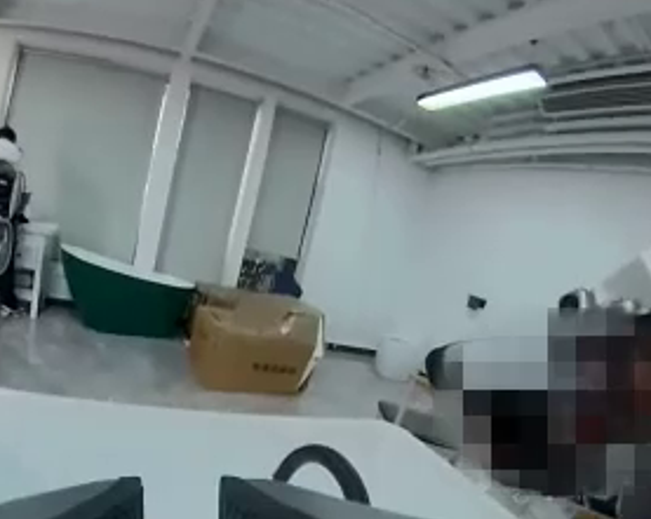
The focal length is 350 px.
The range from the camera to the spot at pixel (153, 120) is 332.9 cm.
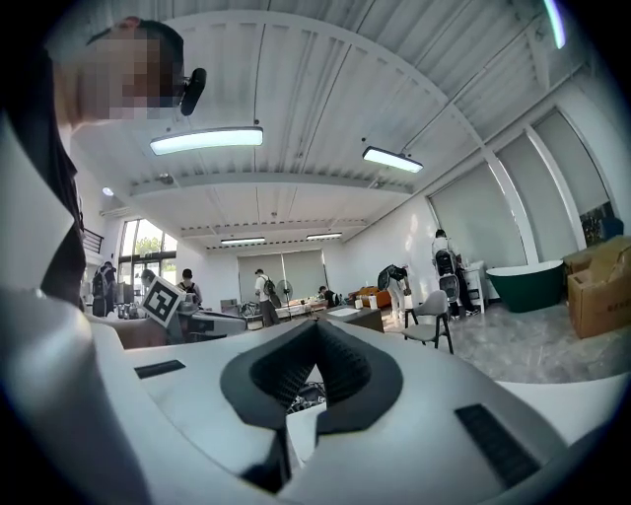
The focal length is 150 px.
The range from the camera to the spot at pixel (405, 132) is 171.0 cm.
